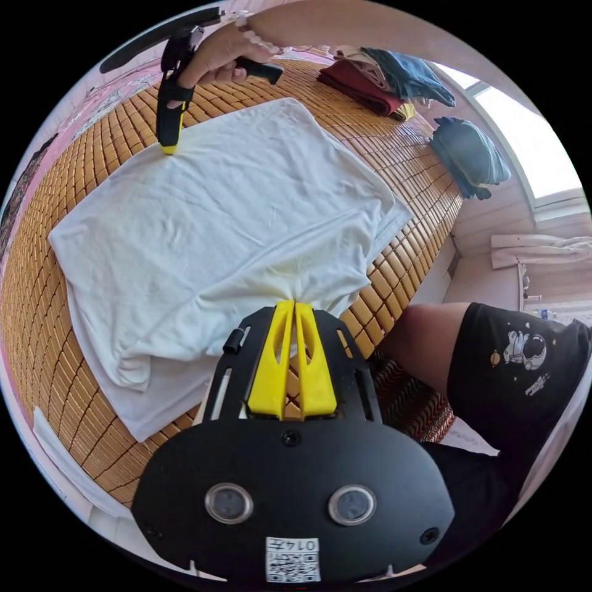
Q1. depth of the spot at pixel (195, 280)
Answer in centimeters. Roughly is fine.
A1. 18

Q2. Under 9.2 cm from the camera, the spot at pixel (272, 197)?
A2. no

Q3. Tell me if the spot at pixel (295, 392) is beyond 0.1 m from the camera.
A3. yes

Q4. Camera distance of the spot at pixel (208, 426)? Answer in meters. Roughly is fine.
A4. 0.05

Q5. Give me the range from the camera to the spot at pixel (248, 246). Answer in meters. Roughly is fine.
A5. 0.20

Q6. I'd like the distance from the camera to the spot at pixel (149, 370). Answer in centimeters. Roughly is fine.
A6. 15

